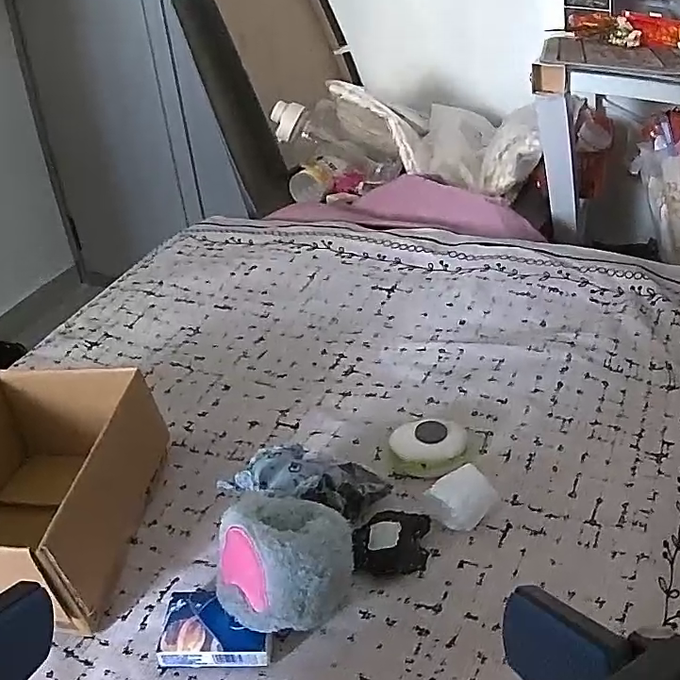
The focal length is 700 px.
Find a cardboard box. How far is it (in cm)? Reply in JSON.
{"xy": [37, 484], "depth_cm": 61.5}
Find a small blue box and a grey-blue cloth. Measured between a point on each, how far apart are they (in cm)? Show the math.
Small blue box: pixel (199, 633), depth ≈ 43.1 cm
Grey-blue cloth: pixel (293, 472), depth ≈ 48.4 cm
Difference across the image ≈ 11.7 cm
Depth difference = 48.4 - 43.1 = 5.3 cm
Straight-line distance = √(difference across the image² + depth difference²) = √(11.7² + 5.3²) = 12.8 cm
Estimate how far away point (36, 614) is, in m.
0.12
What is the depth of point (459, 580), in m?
0.45
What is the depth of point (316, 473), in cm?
48.5
